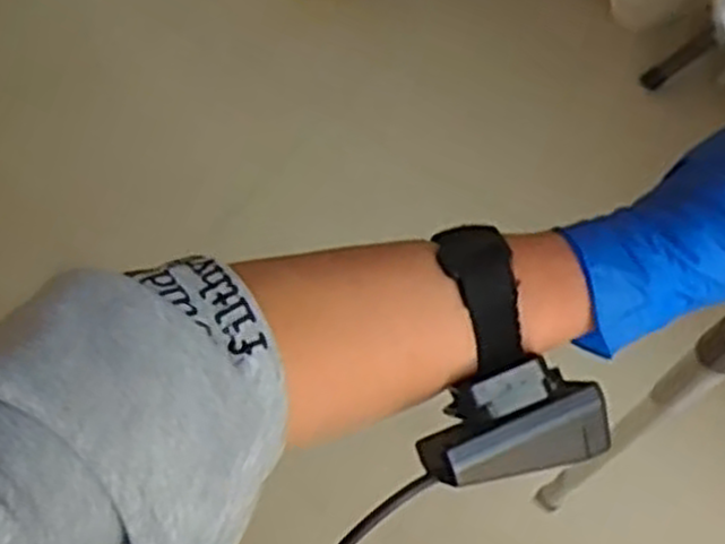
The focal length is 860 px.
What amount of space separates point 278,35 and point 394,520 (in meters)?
1.026

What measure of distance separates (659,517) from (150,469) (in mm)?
997

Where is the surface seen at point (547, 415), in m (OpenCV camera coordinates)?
(0.070, 0.055, 0.343)

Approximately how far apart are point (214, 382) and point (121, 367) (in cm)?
3.2

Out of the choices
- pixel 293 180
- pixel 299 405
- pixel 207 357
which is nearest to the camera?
pixel 207 357

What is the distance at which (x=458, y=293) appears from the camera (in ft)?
1.107

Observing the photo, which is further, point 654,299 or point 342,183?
point 342,183

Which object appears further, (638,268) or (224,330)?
(638,268)

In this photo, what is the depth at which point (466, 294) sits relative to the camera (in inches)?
13.28

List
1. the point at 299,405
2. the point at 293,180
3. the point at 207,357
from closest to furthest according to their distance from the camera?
the point at 207,357
the point at 299,405
the point at 293,180

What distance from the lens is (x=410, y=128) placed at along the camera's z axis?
1.842 metres

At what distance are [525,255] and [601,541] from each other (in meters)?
0.871

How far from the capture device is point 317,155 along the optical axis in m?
1.789

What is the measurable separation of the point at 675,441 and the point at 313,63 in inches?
39.61

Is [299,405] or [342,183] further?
[342,183]

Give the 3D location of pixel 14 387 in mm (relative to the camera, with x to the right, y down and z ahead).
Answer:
(-99, 33, 235)

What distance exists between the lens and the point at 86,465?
241mm

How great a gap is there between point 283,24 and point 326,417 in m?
1.502

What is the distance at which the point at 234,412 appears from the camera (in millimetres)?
279

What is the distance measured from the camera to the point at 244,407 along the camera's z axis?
11.15 inches

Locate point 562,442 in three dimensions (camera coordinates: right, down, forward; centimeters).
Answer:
(7.6, 6.6, 34.8)

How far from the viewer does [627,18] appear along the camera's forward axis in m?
1.592

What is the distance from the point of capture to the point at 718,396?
114.0cm
